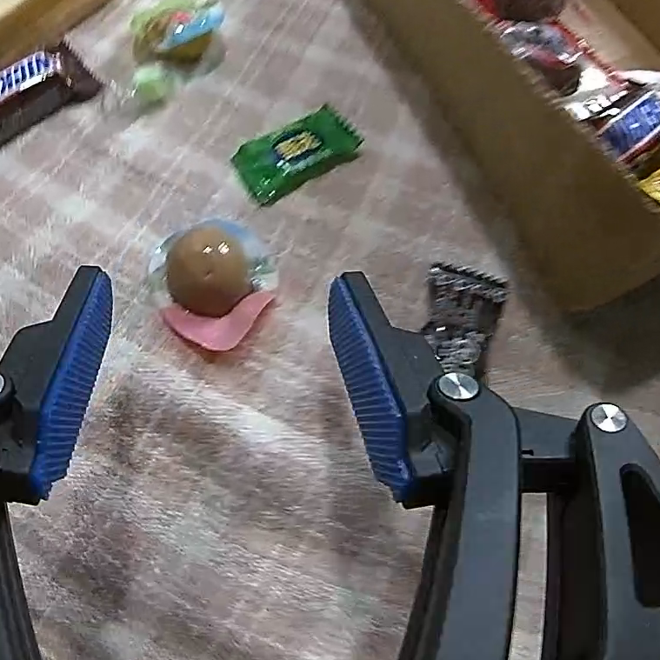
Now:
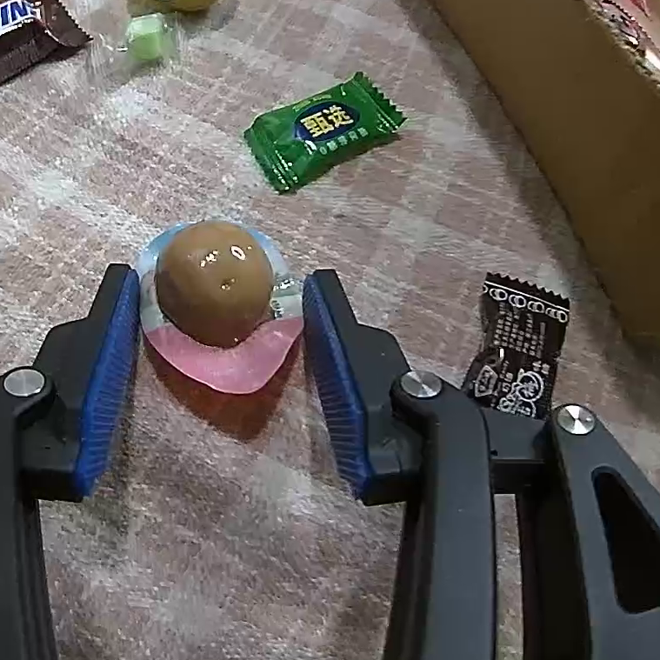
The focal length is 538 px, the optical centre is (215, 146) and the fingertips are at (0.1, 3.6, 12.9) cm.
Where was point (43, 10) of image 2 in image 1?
[62, 61]
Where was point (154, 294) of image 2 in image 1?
[165, 282]
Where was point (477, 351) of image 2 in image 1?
[421, 325]
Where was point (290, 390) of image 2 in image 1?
[265, 355]
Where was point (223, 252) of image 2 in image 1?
[211, 248]
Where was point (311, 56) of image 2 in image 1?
[288, 90]
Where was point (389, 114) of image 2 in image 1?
[350, 137]
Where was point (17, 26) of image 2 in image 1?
[42, 79]
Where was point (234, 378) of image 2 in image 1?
[220, 339]
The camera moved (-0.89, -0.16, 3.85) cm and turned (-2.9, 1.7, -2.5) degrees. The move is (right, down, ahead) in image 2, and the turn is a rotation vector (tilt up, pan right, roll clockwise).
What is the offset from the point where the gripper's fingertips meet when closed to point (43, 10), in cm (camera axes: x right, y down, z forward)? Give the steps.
In image 1: (62, 61)
Lens distortion: too large to triangulate
Depth by eye ~ 19.4 cm
Right of the camera ~ -6.6 cm
Down from the camera ~ -5.2 cm
Offset = (right, down, depth) - fingertips = (-6.6, -5.2, 19.4) - (0.1, 3.6, 12.9) = (-6.7, -8.8, 6.5) cm
Between the fingers? no
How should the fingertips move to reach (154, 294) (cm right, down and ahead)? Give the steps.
In image 1: (165, 282)
Lens distortion: small
Corrected for the turn = (165, 282) rotated by (2.9, -1.7, 2.5) degrees = (144, 251)
Parallax in y = 251 - 294 = -43 px
Pixels from centre = 251 - 146 = 105 px
Depth = (focal length * move down - pixels from centre * move ahead) / parallax = (538 * (-0.16) - 105 * 3.85) / (-43) = (-86.08 - 404.25) / (-43) = -490.33 / (-43) = 11.4 cm
Right of the camera = (x - centre x) * depth / focal length = (154 - 215) * 11.4 / 538 = -1.3 cm
Down from the camera = (y - centre y) * depth / focal length = (294 - 146) * 11.4 / 538 = 3.1 cm
Offset = (right, down, depth) - fingertips = (-1.3, 3.1, 11.4) - (0.1, 3.6, 12.9) = (-1.4, -0.5, -1.5) cm
Between the fingers? yes
